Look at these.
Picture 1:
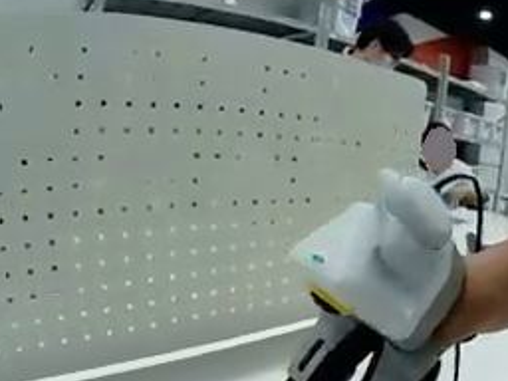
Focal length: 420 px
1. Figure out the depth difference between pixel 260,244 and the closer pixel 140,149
About 9.0 cm.
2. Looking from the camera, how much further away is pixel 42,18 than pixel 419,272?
About 16.1 cm.
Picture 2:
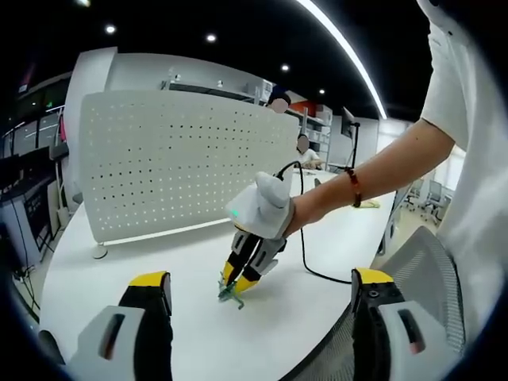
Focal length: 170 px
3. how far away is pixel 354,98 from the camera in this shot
About 378.5 cm.
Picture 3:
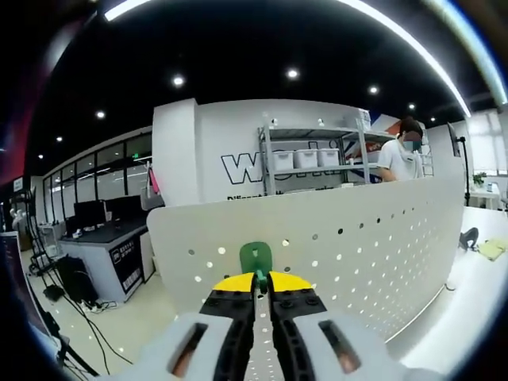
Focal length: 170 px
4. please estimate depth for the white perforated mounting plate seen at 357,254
About 13.9 cm.
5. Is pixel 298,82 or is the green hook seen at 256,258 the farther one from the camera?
Pixel 298,82.
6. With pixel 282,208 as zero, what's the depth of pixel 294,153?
About 193.8 cm.
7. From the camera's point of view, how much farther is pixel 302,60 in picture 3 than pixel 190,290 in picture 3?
About 167.7 cm.
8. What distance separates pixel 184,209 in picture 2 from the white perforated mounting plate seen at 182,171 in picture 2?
About 10.6 cm.
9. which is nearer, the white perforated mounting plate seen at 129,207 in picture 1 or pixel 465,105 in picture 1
The white perforated mounting plate seen at 129,207 in picture 1.
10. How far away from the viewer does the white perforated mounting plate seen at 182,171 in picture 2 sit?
About 39.0 cm.
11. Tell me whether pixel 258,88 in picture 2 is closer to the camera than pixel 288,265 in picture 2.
No.
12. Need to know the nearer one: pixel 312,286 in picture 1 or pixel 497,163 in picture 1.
Pixel 312,286 in picture 1.
